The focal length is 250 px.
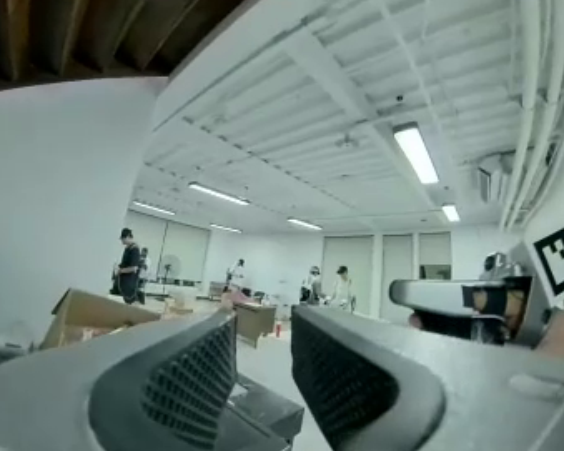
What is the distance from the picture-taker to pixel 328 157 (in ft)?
10.13

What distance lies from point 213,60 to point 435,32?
1450 millimetres

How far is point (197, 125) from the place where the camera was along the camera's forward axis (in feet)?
8.46

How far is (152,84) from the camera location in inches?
62.84

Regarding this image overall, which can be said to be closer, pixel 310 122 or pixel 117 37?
pixel 117 37

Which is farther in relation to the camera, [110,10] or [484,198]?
[484,198]

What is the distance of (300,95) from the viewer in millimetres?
1976

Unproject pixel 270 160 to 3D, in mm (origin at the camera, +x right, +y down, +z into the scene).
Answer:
(-160, -894, 3373)

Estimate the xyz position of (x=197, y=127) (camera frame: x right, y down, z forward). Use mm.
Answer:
(-960, -1092, 2585)

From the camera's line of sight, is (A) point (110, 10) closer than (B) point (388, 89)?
Yes

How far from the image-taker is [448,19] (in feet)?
3.48

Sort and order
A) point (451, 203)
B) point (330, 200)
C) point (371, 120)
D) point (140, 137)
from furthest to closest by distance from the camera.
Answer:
1. point (330, 200)
2. point (451, 203)
3. point (371, 120)
4. point (140, 137)

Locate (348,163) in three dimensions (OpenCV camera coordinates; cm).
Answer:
(88.9, -80.2, 320.0)

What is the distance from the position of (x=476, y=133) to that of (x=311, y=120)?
1.77m

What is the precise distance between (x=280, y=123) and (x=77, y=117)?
6.002 feet

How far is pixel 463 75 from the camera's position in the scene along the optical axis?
4.834ft

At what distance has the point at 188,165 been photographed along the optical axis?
3869mm

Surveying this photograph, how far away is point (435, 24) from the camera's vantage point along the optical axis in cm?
112.1

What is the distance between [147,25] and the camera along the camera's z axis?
3.436 feet

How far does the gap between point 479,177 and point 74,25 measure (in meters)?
4.02

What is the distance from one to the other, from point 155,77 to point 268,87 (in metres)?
0.92

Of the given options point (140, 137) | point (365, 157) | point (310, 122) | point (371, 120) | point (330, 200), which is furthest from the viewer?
point (330, 200)

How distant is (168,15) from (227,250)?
5044mm
